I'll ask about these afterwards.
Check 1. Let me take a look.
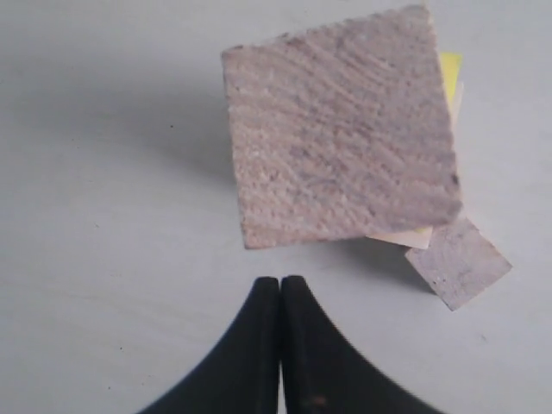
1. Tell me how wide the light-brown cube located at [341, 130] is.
5.2 cm
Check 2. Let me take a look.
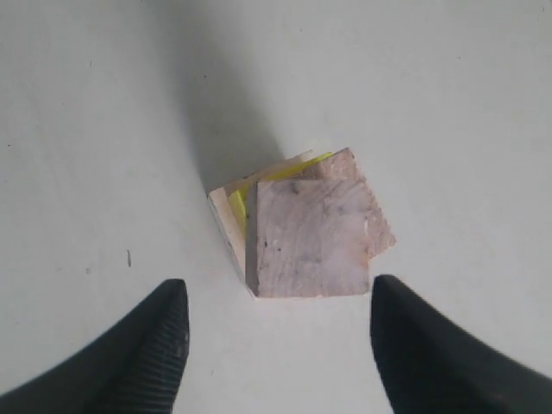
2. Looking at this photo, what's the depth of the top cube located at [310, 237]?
Roughly 14.4 cm.
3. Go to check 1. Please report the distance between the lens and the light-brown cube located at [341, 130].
It's 10.3 cm away.
